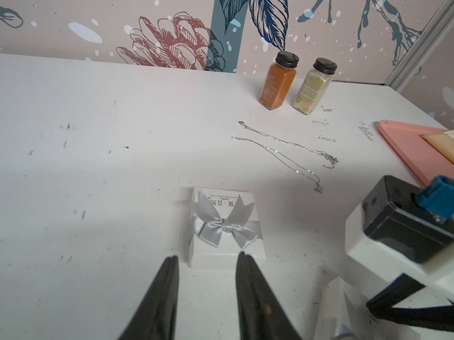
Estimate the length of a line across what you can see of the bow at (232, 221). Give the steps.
Real span ≈ 6.6 cm
Edges: (199, 219), (259, 223)
Span in the image = sqrt((259 - 199)^2 + (223 - 219)^2) = 60 px
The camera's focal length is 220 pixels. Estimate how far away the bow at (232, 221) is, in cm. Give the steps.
Depth = focal length * real span / span in the image = 220 * 6.6 / 60 = 24.2 cm
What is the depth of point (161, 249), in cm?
23.9
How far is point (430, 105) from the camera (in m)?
0.660
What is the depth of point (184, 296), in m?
0.213
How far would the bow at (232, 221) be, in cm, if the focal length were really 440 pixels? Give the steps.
Depth = focal length * real span / span in the image = 440 * 6.6 / 60 = 48.4 cm
